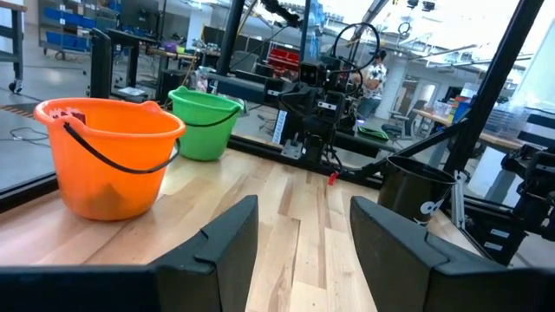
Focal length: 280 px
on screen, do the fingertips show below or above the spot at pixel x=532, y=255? above
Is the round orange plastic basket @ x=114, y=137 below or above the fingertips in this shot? above
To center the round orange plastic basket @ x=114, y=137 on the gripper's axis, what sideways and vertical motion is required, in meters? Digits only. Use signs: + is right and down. -0.187, 0.025
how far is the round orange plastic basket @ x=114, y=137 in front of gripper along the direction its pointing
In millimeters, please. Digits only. 191
